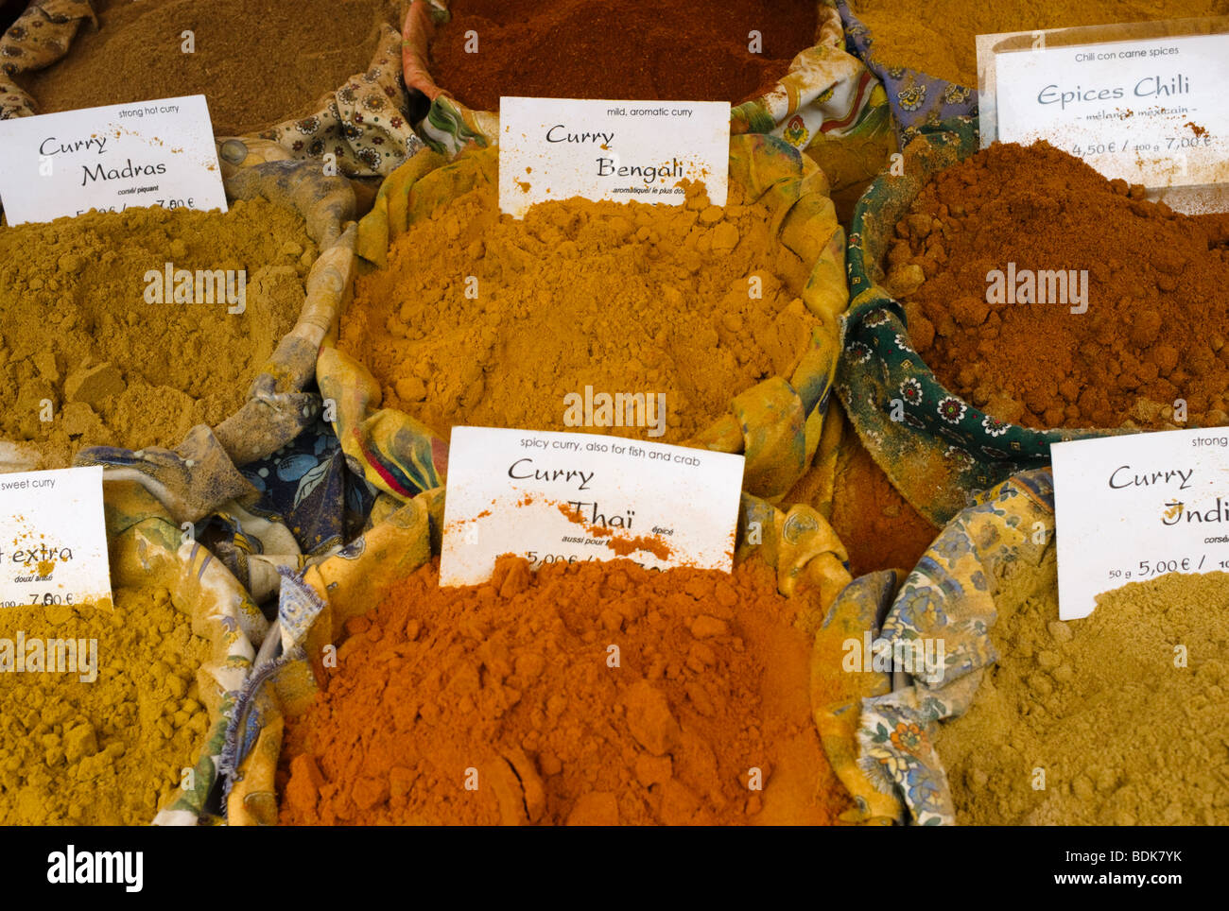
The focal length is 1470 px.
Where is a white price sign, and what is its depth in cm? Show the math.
Pixel: (585, 501)
Edge pixels: (445, 501), (737, 504)
Size in the image = √((737 − 445)² + (504 − 501)²) = 292 px
True size ≈ 15.3 cm
Distance from the camera = focal length × true size ÷ size in the image = 1470 × 15.3 ÷ 292 = 77.0 cm
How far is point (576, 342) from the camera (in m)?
0.838
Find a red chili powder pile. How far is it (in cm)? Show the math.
Pixel: (569, 705)
Edge pixels: (289, 725), (839, 685)
Size in the image = √((839 − 289)² + (725 − 685)²) = 551 px
True size ≈ 26.3 cm
Distance from the camera = focal length × true size ÷ size in the image = 1470 × 26.3 ÷ 551 = 70.2 cm
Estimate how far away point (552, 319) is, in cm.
84.7
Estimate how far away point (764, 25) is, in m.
1.043
